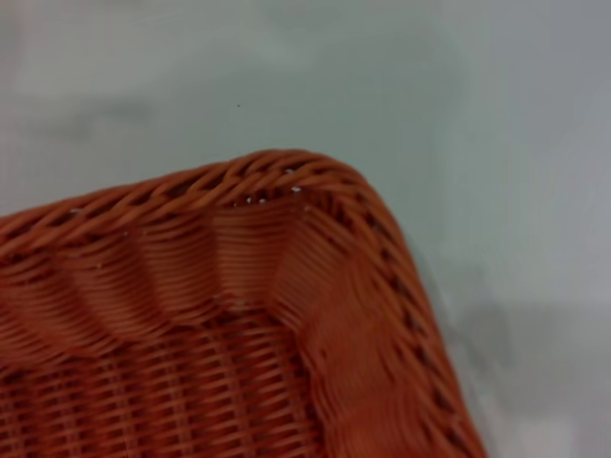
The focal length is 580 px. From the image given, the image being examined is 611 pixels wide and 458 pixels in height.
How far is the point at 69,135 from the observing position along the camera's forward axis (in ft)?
0.926

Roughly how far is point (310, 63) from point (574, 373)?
19.4 cm

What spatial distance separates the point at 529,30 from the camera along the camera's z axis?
293 millimetres

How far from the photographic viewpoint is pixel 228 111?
0.286 meters

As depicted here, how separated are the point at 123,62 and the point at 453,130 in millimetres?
168

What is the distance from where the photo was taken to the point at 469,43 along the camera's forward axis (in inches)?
11.41

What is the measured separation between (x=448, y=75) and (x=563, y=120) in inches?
2.35

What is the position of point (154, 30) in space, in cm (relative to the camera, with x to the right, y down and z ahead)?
(-8.0, -10.1, 29.4)

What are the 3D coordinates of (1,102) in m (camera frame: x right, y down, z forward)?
(-0.151, -0.062, 0.284)

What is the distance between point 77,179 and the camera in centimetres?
27.8

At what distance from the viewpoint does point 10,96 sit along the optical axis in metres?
0.285

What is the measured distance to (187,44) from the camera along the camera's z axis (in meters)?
0.293

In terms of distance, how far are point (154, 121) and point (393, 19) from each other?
13.0 centimetres

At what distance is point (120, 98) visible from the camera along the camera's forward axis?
28.6cm

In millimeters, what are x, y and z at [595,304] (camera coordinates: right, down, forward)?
(132, 35, 272)

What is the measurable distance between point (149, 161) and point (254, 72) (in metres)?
0.069

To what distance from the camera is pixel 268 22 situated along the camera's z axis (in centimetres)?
29.7

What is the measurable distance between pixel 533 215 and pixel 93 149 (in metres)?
0.214
